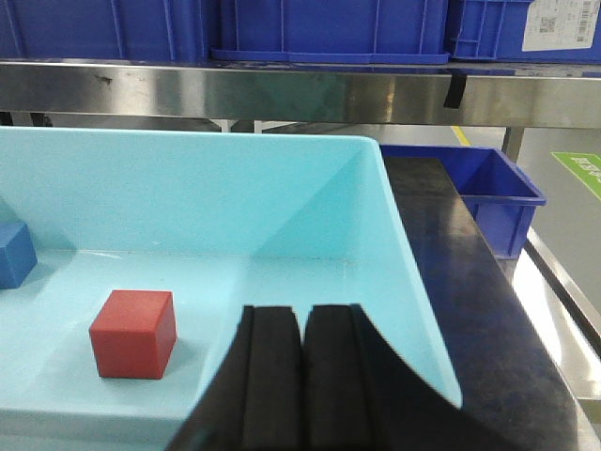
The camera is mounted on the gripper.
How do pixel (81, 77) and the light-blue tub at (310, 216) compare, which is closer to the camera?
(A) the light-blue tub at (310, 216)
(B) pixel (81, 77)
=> A
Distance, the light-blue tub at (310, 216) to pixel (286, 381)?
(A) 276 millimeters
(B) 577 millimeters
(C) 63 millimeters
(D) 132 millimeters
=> A
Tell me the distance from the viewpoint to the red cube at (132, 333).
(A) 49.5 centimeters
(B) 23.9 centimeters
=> B
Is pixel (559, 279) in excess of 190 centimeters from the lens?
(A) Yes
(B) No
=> B
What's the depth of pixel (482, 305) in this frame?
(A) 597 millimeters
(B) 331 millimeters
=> B
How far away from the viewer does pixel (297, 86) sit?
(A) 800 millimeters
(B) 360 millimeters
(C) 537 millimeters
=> C
